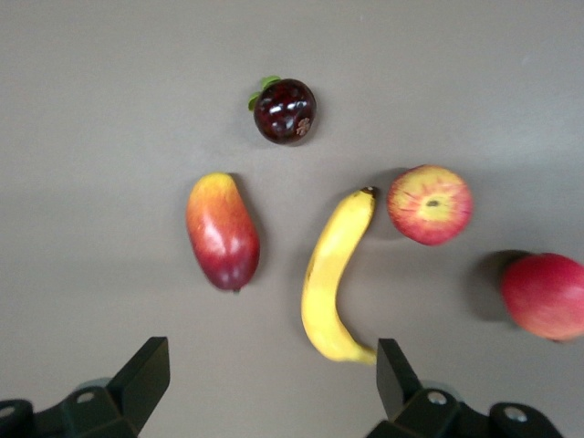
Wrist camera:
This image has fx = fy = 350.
When the dark red round fruit at (x=285, y=109) is spotted after the apple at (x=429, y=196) during a straight side-to-side glance across the photo, toward which side, left or right, is the glance moving? -> left
Which would survive longer if the image were gradually cropped from the right: the apple or the dark red round fruit at (x=285, y=109)? -> the dark red round fruit
